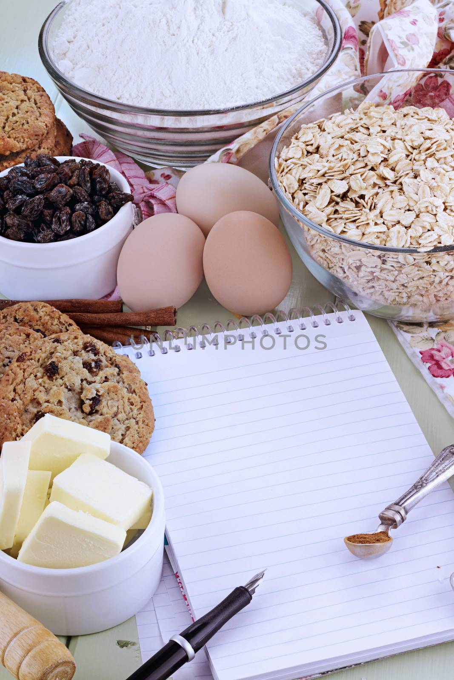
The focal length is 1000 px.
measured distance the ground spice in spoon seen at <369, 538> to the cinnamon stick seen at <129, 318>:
193 mm
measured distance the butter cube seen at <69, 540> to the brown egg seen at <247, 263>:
201 mm
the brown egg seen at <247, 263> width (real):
49 mm
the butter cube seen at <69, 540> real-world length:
43 mm
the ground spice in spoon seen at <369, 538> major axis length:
20 mm
